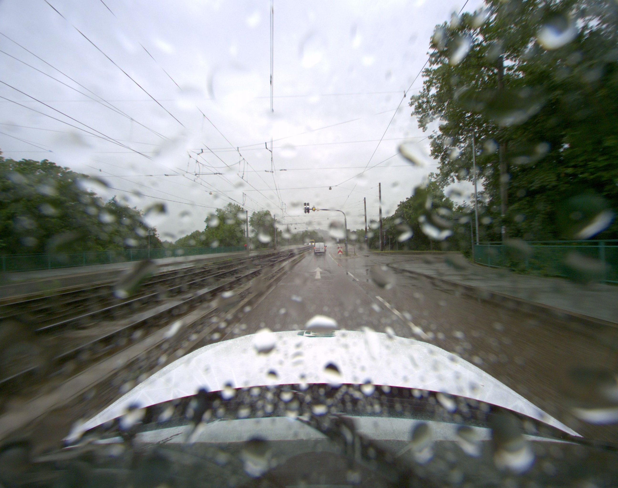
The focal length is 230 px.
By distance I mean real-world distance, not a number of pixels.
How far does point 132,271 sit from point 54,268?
814 centimetres

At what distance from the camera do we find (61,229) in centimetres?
1869

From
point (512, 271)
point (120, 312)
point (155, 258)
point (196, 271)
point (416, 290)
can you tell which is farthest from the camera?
point (155, 258)

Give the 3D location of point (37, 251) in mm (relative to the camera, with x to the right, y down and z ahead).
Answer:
(-23810, 790, 19929)

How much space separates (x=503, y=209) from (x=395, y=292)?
10485 millimetres

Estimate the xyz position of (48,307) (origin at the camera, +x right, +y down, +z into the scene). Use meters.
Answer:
(-7.52, 1.82, 6.57)

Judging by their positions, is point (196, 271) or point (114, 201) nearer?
point (196, 271)

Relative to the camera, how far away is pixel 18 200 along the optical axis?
54.9ft

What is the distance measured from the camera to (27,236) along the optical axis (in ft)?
53.9

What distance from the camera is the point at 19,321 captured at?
4.94m

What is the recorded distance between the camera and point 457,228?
17.8m

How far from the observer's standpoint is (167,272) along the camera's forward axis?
44.3 ft

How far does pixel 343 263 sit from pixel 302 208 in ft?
25.5

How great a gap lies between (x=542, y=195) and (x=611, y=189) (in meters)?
1.94

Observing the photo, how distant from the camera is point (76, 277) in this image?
13.1 m

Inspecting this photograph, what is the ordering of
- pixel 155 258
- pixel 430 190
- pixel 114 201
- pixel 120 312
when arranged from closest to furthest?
pixel 120 312, pixel 155 258, pixel 430 190, pixel 114 201

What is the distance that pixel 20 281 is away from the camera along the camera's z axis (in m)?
12.5

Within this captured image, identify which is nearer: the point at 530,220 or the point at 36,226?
the point at 530,220

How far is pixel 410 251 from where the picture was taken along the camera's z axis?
38298 mm

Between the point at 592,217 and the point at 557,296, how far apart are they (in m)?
5.88

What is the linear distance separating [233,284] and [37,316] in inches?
186

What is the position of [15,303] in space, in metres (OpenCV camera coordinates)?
(-8.52, 1.73, 6.61)

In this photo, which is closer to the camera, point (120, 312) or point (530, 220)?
point (120, 312)
